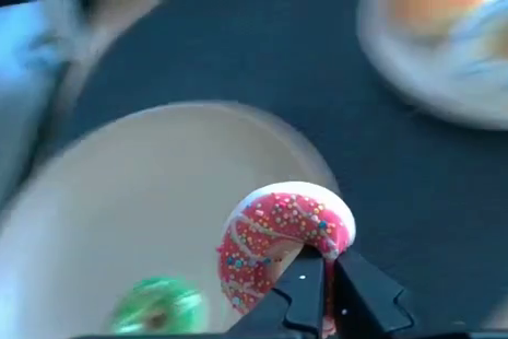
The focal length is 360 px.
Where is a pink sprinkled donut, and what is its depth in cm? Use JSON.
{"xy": [282, 243], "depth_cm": 10.1}
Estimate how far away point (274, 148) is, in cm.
20.7
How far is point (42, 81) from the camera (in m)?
0.300
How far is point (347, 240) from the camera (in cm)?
10.1
